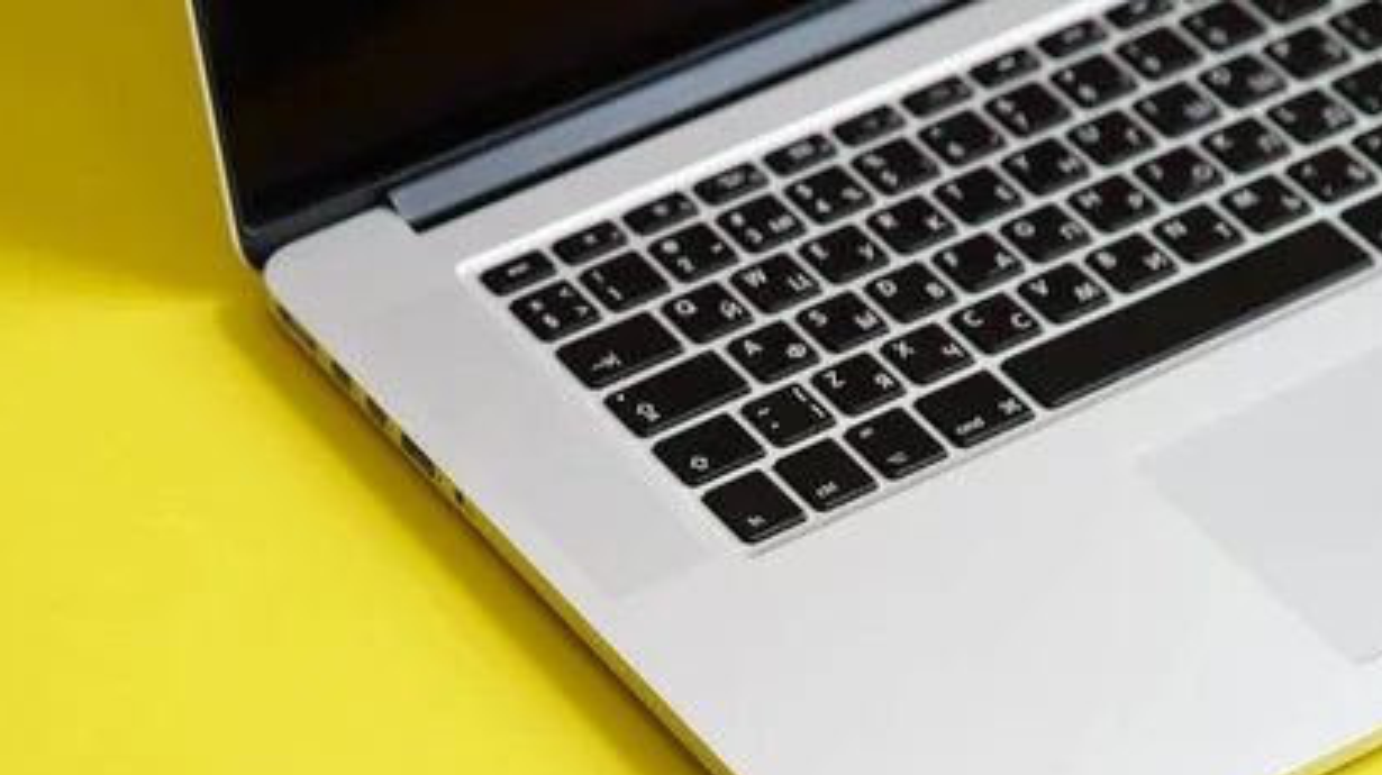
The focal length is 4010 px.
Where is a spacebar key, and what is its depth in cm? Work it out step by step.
Position in the image: (1184, 315)
Edges: (1019, 385), (1353, 244)
Size in pixels = sqrt((1353 - 1019)**2 + (385 - 244)**2) = 363 px
True size ~ 8.6 cm
Depth = focal length * true size / size in pixels = 4010 * 8.6 / 363 = 95.0 cm
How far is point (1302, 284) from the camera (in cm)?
96.2
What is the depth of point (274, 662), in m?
0.90
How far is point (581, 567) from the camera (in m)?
0.89
